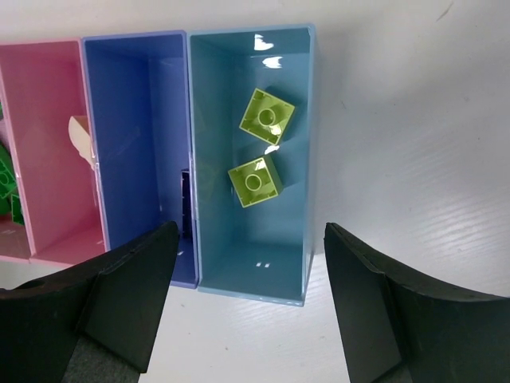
The physical length of the blue bin at (256,251) comes to roughly 6.5 in.
The distance from the camera to the blue bin at (256,251) is 10.6 in.
The 3D distance between the narrow pink bin at (41,73) and the blue bin at (256,251) comes to 8.9 in.
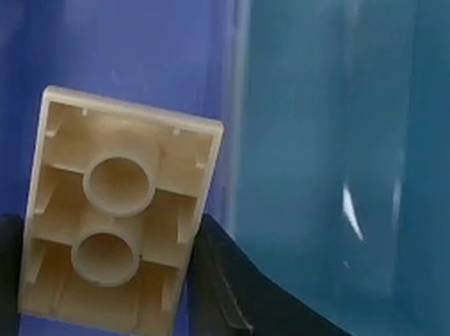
The distance from the camera to the beige lego is 5.1 in.
